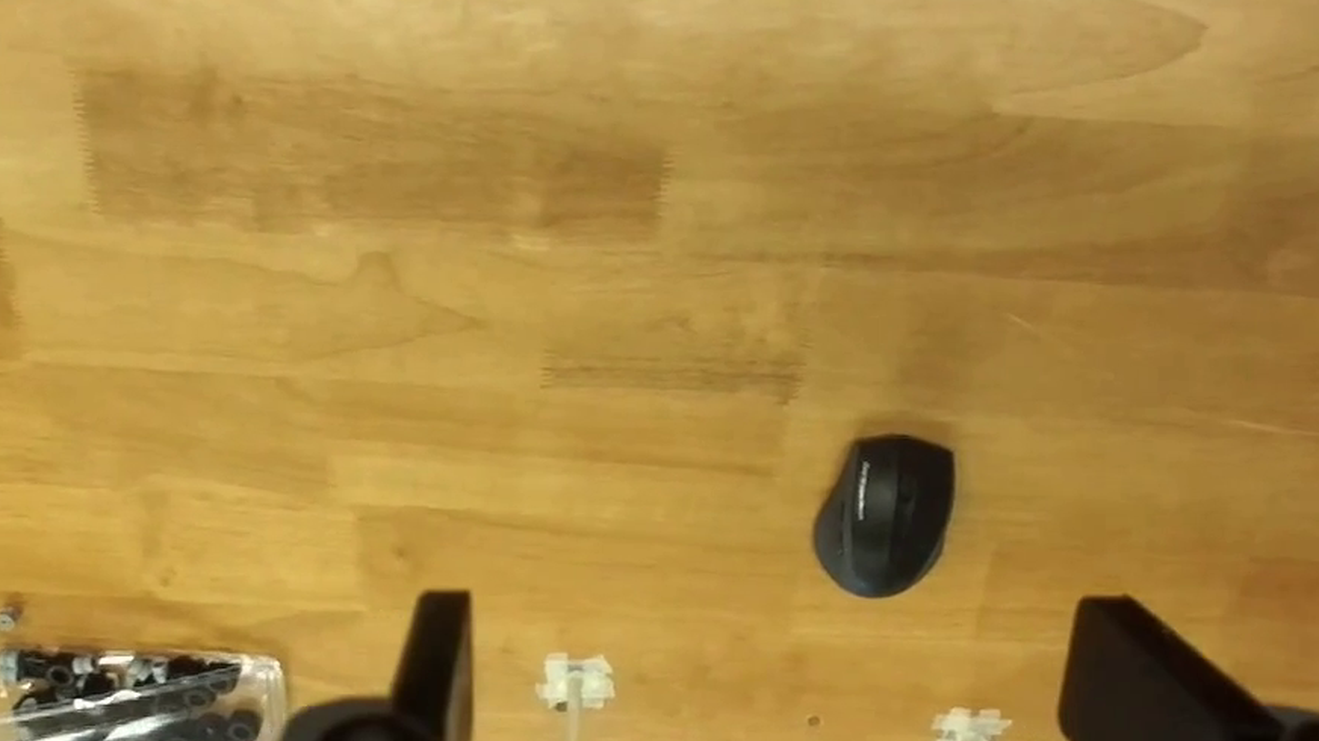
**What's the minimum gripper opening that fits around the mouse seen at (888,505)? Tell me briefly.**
Best guess: 6.5 cm.

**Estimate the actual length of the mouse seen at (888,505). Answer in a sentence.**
It's about 9.3 cm long.

